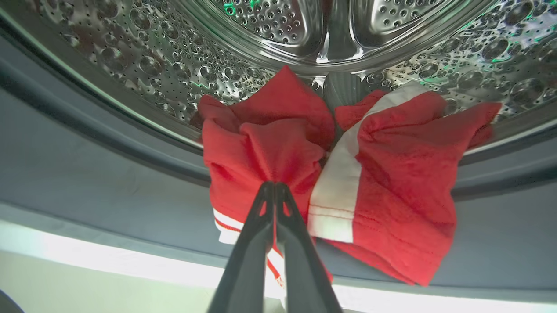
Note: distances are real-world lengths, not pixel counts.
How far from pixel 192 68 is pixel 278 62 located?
157 mm

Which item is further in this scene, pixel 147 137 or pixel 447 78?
pixel 447 78

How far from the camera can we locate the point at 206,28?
362 millimetres

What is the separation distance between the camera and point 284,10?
1.159ft

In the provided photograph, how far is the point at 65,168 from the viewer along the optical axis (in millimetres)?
113

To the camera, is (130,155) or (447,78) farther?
(447,78)

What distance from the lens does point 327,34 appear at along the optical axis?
1.205ft

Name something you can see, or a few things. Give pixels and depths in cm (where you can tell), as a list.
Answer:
- grey gasket (84, 156): 12.0 cm
- steel drum (150, 64)

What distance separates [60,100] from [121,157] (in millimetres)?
42

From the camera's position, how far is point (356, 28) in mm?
348

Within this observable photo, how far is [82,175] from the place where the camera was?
0.12 m

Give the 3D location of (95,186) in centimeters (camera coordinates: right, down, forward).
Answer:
(-10.7, 1.8, 12.1)

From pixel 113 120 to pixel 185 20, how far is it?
27.4 centimetres

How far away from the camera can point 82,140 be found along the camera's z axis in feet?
0.39

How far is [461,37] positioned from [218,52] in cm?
34.6

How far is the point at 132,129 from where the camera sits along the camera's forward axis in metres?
0.14

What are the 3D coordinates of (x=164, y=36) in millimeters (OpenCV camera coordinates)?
(-156, -164, 294)
